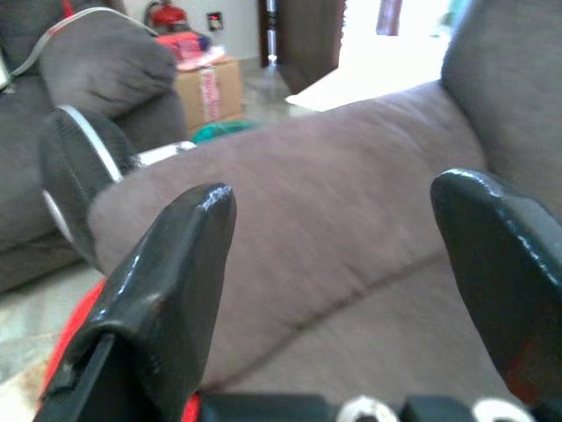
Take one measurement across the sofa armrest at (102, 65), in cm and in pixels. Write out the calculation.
Actual size ≈ 26.8 cm
Edges: (49, 92), (153, 40)
Apparent size = √((153 - 49)² + (92 - 40)²) = 116 px
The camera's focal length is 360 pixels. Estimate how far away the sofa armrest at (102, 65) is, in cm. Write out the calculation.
Depth = focal length × actual size / apparent size = 360 × 26.8 / 116 = 83.2 cm
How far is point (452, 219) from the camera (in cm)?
9.1
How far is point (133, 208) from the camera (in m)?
0.40
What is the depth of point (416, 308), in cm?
43.7
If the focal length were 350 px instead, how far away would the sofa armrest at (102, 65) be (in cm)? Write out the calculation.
Depth = focal length × actual size / apparent size = 350 × 26.8 / 116 = 80.9 cm
